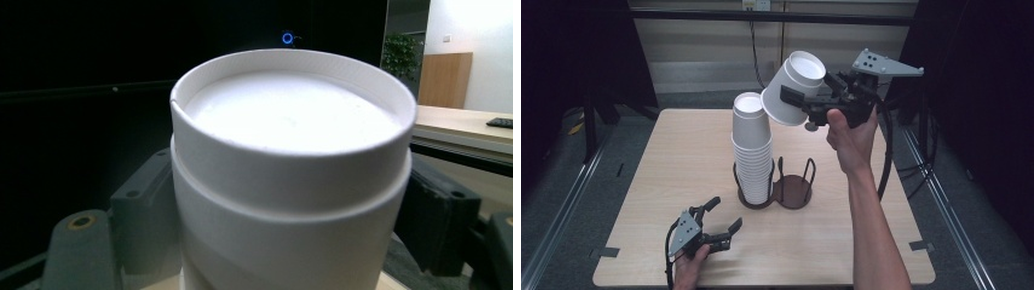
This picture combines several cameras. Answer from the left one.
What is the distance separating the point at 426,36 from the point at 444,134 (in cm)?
378.3

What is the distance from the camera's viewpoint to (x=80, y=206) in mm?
1143

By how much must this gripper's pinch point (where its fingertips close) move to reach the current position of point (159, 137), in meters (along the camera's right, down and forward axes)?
(-0.458, -0.041, 1.106)

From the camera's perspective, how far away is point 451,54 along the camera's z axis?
3.636 metres

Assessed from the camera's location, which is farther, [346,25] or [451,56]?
[451,56]

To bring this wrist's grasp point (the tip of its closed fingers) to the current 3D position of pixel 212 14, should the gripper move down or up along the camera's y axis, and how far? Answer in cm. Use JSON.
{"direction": "up", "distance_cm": 60.5}

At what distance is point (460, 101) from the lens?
3.711 metres

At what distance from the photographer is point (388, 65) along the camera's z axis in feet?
13.038

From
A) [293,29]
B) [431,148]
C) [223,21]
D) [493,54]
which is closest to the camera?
[431,148]

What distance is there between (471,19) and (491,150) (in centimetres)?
362.9

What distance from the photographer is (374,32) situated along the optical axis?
1.201 metres

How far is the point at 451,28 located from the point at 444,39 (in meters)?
0.155

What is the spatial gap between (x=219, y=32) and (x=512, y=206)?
5.004 ft

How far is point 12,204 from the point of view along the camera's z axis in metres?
1.017

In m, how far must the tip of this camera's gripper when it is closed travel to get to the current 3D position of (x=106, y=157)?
1.219

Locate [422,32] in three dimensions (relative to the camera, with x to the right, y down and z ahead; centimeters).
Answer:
(277.0, -185.2, 433.2)

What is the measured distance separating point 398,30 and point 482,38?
1.310 meters

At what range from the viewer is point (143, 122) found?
1.176m

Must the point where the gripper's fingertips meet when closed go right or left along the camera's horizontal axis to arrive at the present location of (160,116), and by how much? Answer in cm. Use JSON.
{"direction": "left", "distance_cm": 44.7}

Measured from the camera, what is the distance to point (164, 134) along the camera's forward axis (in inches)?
48.26

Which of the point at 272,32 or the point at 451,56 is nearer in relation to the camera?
the point at 272,32

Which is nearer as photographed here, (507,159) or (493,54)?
(507,159)

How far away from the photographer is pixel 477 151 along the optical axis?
1169 millimetres

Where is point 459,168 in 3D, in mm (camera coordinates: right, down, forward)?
(1005, 119, 1290)

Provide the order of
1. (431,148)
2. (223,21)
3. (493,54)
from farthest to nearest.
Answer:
(493,54) > (223,21) > (431,148)

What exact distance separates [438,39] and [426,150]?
4025mm

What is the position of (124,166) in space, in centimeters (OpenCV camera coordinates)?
(-59.0, 9.8, 118.2)
